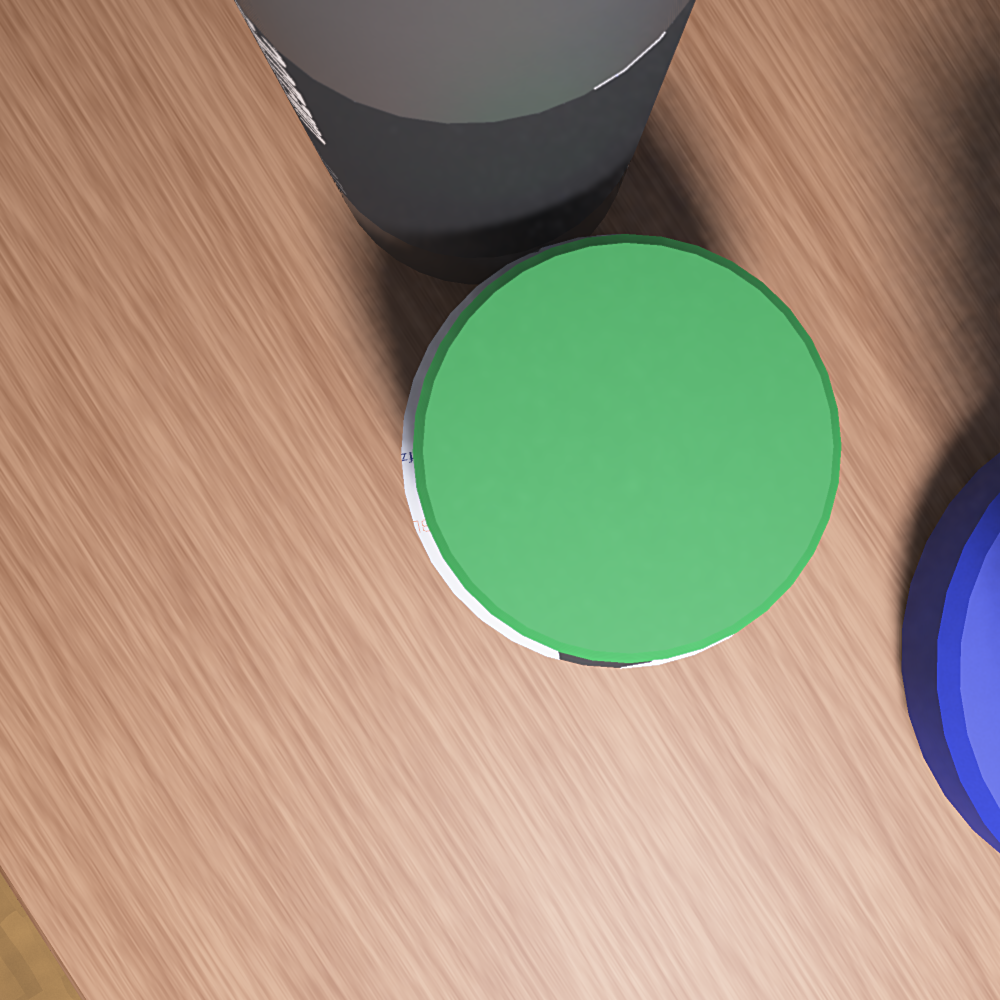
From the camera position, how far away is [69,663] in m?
0.338

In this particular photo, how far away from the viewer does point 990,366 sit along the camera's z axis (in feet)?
1.107

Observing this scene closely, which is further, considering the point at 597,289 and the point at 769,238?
the point at 769,238

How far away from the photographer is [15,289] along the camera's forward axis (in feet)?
1.106

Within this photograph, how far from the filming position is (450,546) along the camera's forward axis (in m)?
0.242

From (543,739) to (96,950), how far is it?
126 millimetres

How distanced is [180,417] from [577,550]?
0.138 metres

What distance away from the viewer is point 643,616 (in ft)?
0.795

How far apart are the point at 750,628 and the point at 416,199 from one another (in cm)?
15.1

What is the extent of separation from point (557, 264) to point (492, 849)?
0.164 m

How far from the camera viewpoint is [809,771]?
338 millimetres

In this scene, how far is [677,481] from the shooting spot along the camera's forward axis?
0.242 metres

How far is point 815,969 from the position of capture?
13.34 inches

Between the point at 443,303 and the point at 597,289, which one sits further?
the point at 443,303

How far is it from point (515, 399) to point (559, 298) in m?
0.020

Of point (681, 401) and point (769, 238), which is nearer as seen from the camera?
point (681, 401)

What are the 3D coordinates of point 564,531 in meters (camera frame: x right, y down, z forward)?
(0.012, 0.006, 0.242)

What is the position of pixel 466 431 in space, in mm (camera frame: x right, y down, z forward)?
(-6, -12, 242)

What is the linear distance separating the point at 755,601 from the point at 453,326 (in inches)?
2.93

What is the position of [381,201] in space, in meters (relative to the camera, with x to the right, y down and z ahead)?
(-0.023, -0.058, 0.259)

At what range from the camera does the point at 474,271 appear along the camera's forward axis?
0.317m
